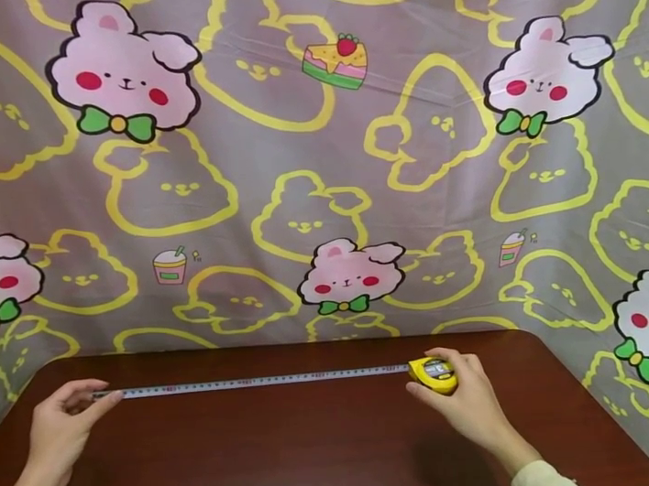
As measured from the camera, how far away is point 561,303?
0.840m

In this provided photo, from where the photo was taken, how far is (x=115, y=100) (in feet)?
1.913

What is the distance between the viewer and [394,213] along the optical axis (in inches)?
27.72

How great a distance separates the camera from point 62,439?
0.497 metres

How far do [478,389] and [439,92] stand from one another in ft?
1.515

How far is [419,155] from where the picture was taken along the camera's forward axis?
665mm

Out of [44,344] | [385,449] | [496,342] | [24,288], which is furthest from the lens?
[496,342]

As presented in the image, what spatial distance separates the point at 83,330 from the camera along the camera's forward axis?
80.5 cm

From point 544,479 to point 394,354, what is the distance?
452 mm

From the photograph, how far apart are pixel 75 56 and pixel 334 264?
511 millimetres

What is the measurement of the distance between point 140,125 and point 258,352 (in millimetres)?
536

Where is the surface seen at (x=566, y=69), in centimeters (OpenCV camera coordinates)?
(37.8, -30.1, 68.2)

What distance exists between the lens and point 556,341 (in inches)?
34.29

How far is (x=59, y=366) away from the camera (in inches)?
32.57

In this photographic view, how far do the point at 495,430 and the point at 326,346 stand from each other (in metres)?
0.452

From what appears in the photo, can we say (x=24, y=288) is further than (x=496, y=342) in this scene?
No

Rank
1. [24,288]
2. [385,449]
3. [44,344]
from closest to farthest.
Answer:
[385,449]
[24,288]
[44,344]

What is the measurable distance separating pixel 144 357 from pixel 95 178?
420 millimetres

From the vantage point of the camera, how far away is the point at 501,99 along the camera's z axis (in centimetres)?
66.9

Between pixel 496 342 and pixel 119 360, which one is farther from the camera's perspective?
pixel 496 342

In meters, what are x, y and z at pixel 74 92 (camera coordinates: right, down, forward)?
(-0.331, -0.220, 0.559)

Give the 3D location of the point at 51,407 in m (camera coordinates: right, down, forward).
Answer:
(-0.335, 0.224, 0.523)

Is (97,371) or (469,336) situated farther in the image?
(469,336)
